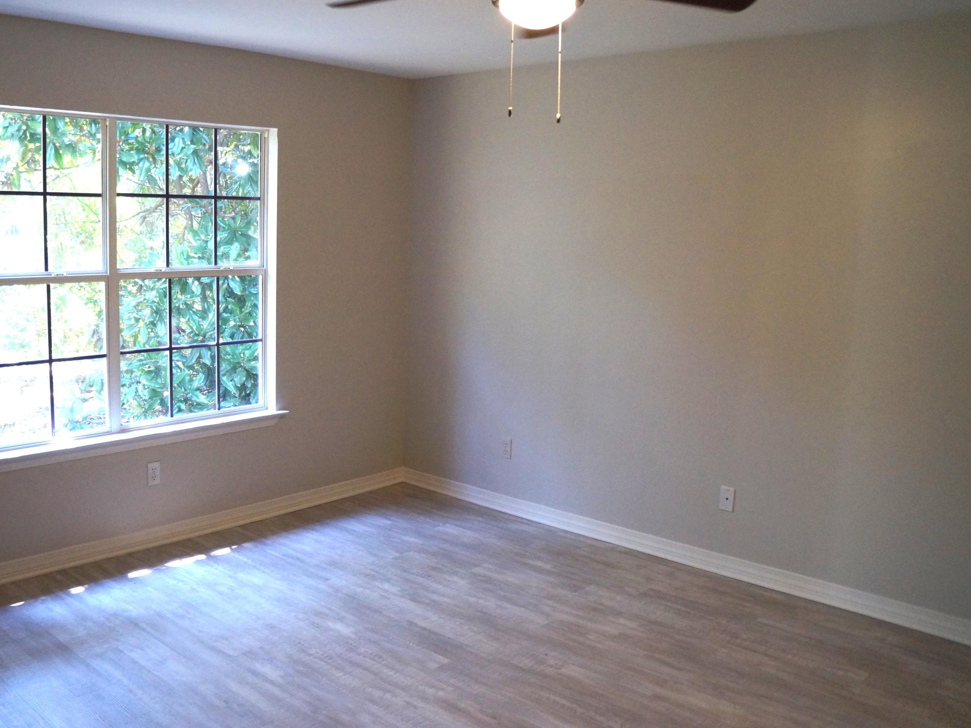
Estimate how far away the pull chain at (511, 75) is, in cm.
229.5
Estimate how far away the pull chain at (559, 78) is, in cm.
242.1
